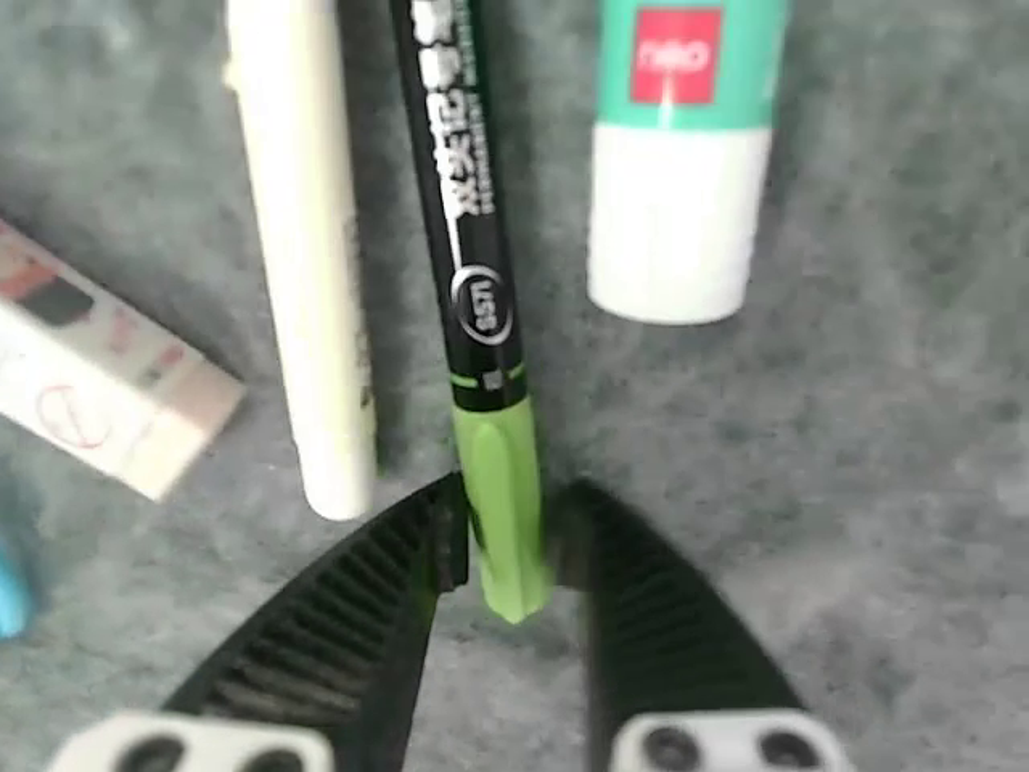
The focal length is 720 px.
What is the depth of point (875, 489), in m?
0.117
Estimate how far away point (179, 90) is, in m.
0.092
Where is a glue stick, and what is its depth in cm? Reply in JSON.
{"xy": [684, 147], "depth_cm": 7.8}
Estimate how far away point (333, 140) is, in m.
0.086
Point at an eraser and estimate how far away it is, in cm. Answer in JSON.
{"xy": [97, 377], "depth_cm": 9.4}
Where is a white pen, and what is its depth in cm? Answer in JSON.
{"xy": [304, 259], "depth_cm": 9.2}
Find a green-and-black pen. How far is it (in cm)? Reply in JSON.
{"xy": [467, 275], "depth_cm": 9.4}
